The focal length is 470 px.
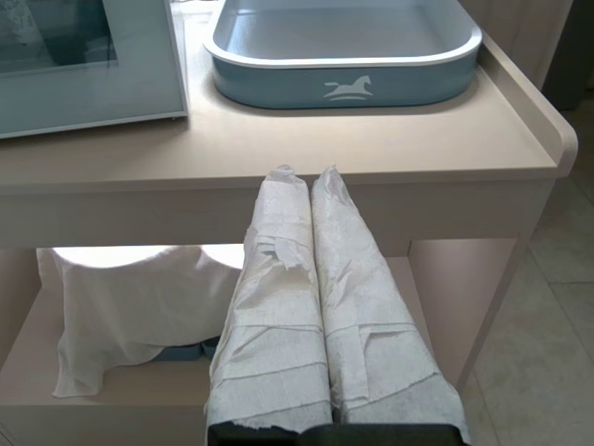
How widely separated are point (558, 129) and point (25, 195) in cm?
53.7

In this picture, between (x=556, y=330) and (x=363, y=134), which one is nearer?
(x=363, y=134)

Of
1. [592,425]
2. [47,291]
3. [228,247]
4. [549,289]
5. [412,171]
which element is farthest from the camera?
[549,289]

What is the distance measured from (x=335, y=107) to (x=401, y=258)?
580 mm

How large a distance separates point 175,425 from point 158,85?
2.062ft

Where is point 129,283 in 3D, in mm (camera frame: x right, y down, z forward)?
(-267, 95, 737)

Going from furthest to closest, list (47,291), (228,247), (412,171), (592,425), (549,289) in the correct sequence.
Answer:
(549,289)
(592,425)
(47,291)
(228,247)
(412,171)

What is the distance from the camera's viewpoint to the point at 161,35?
47.4 cm

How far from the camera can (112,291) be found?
2.436ft

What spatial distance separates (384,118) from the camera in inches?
21.59

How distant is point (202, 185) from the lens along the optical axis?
0.47 metres

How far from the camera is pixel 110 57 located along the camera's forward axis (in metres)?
0.48

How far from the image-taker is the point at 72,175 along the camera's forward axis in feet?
1.56

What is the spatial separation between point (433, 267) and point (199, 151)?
0.54m

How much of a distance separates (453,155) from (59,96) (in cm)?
41.6

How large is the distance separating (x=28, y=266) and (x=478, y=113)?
883 mm

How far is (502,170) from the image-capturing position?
476 millimetres

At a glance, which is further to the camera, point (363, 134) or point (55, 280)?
point (55, 280)

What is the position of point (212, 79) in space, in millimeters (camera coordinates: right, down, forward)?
(-113, -189, 622)

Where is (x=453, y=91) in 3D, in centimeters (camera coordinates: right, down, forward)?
(18.4, -15.6, 57.3)

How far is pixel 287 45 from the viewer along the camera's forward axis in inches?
28.32

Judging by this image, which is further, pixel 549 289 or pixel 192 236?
pixel 549 289

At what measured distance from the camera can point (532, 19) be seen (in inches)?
41.86
